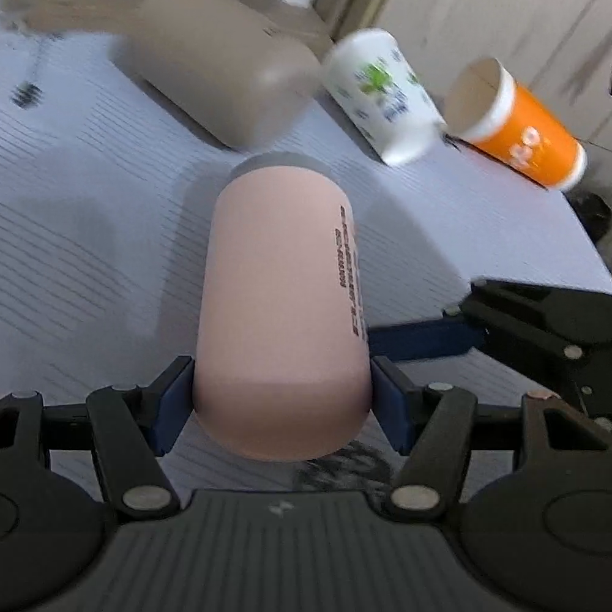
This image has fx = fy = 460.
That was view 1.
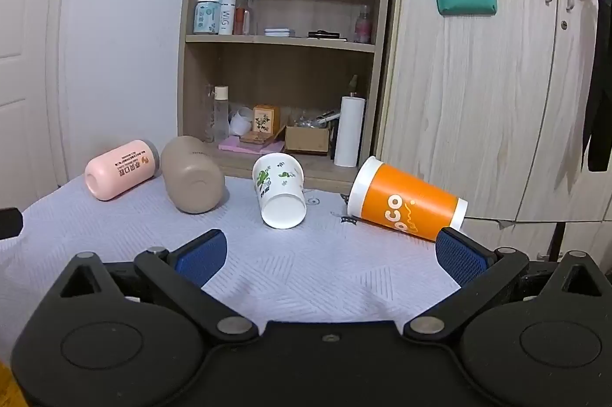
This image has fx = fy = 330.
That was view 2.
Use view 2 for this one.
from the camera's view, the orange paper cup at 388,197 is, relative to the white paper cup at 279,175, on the right.
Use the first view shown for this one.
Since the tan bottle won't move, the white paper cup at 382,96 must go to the left in the image to meet it.
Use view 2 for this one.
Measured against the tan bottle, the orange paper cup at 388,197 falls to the right in the image.
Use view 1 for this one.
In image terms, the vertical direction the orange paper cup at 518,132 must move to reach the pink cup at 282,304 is down.
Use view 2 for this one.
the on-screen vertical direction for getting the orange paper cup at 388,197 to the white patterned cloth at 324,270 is down
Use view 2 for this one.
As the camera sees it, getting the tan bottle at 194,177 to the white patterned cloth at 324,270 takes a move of 0.155 m right, 0.090 m down and 0.043 m back.
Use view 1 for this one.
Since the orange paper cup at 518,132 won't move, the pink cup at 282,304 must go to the right in the image to meet it.
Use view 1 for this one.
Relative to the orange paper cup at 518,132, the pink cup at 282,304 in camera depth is closer.
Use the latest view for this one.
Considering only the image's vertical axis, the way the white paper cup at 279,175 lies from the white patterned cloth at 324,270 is up.
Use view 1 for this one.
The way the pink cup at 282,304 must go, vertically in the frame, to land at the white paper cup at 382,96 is up.
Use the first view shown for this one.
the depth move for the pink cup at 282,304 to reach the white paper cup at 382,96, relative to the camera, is farther
